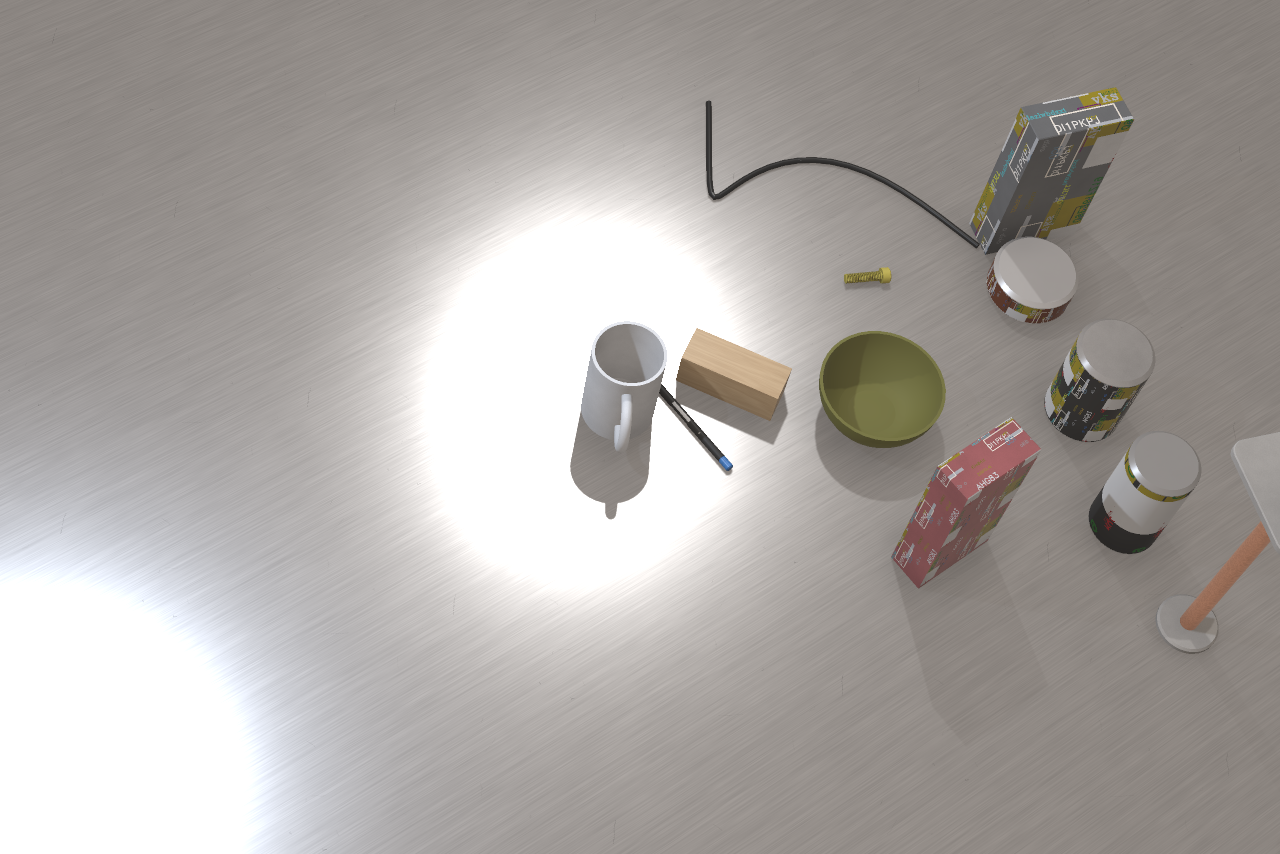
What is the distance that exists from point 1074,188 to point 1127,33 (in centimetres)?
32.0

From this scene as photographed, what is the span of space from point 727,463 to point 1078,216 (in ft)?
1.51

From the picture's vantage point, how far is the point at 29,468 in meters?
1.79

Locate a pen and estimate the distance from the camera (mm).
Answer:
(695, 428), 1885 mm

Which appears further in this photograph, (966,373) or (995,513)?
(966,373)

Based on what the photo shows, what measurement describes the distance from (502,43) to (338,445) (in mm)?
501

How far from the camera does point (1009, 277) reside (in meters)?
1.98

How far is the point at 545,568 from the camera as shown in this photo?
180.3cm

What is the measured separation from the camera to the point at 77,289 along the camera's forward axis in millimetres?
1888

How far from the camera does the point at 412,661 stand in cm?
174.4

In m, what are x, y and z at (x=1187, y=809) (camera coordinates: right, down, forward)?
(0.473, 0.330, 1.763)

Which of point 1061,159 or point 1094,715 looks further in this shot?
point 1061,159

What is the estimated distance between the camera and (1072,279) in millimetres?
1989

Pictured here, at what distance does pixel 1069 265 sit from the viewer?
199.7 cm

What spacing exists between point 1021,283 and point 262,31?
0.80 meters

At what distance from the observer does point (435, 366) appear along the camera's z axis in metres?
1.89

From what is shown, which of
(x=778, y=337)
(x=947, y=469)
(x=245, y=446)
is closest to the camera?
(x=947, y=469)

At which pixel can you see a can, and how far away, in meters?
(1032, 280), 1.983 meters

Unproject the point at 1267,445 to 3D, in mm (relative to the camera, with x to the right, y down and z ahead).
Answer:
(506, 15, 1644)
